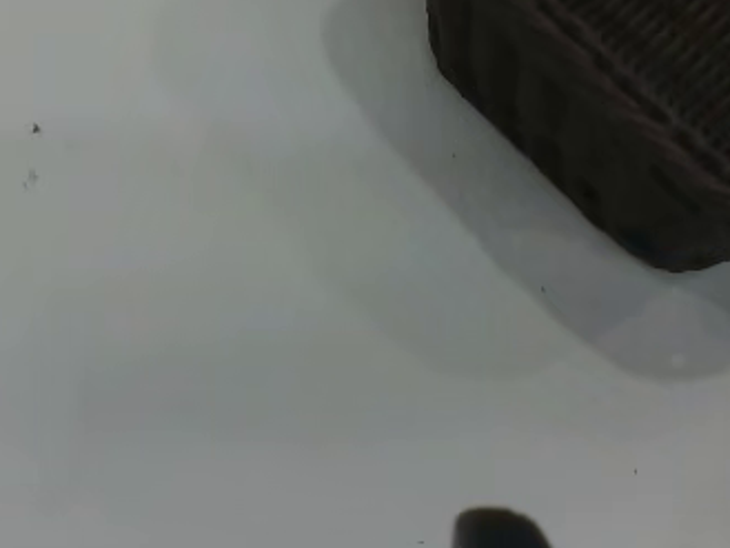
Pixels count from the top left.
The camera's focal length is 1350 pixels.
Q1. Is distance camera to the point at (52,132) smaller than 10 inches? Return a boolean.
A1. False

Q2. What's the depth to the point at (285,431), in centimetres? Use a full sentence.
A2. The estimated depth of the point at (285,431) from the camera is 44.9 centimetres.

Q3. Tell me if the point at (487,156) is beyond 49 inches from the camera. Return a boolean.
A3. False

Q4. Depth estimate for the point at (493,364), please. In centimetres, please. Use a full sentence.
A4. The z-distance from the camera to the point at (493,364) is 46.8 centimetres.

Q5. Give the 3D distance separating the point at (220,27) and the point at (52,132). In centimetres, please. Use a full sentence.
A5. The distance from the point at (220,27) to the point at (52,132) is 7.9 centimetres.

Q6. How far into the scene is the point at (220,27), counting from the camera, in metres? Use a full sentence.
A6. The point at (220,27) sits 0.525 metres from the camera.

